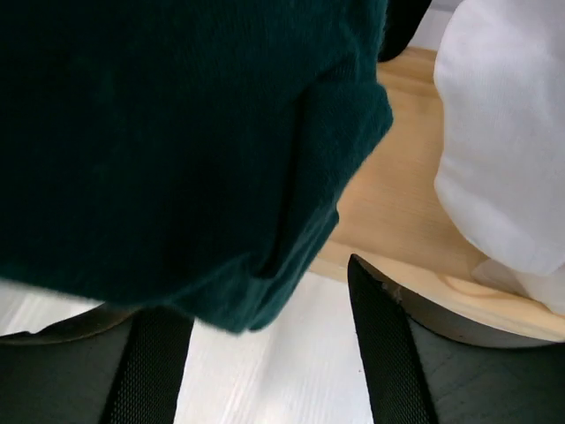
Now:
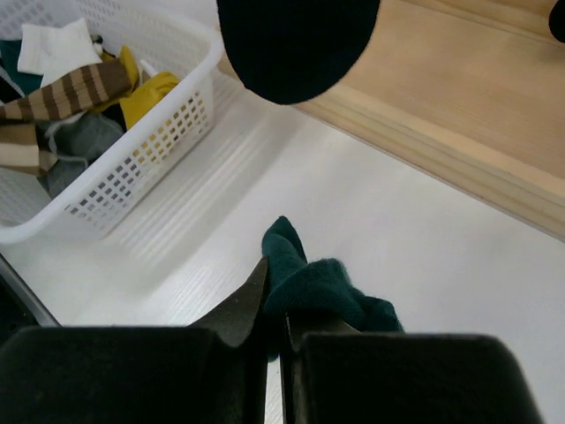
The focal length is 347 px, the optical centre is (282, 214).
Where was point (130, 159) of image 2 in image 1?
out of view
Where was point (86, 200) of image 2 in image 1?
out of view
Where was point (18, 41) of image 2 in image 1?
out of view
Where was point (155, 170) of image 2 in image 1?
out of view
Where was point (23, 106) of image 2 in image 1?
out of view
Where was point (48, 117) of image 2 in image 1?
out of view
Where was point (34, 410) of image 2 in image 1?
on the gripper
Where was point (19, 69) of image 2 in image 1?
out of view
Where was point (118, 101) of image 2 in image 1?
out of view
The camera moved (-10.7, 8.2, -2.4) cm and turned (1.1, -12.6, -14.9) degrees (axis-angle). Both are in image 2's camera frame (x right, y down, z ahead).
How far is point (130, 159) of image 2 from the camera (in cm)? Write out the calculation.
Same point in image 1: out of view, so can't triangulate
Depth by eye ~ 31.3 cm
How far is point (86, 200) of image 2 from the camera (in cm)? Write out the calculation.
Same point in image 1: out of view, so can't triangulate
Depth by eye ~ 29.8 cm
